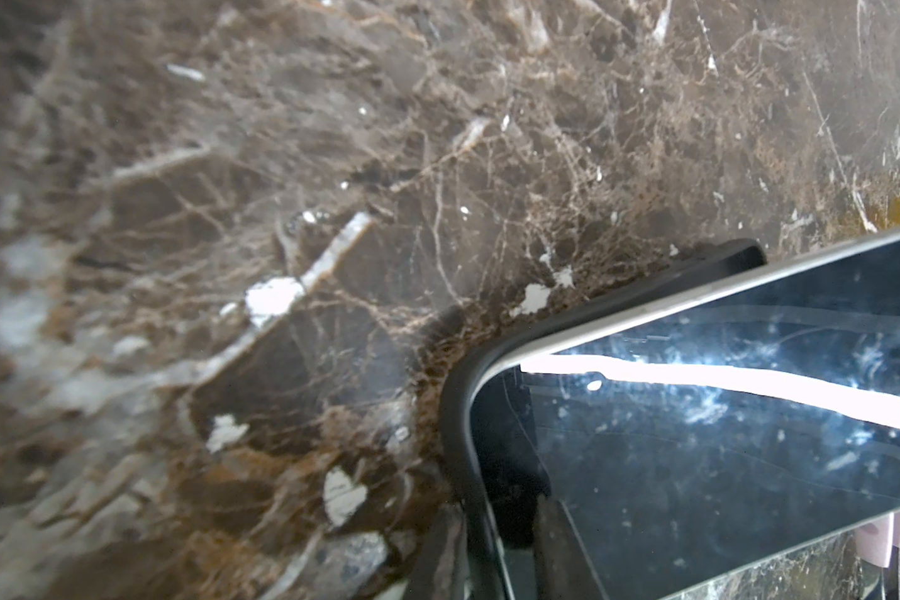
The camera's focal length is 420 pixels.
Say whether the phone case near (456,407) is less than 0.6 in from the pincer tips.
no
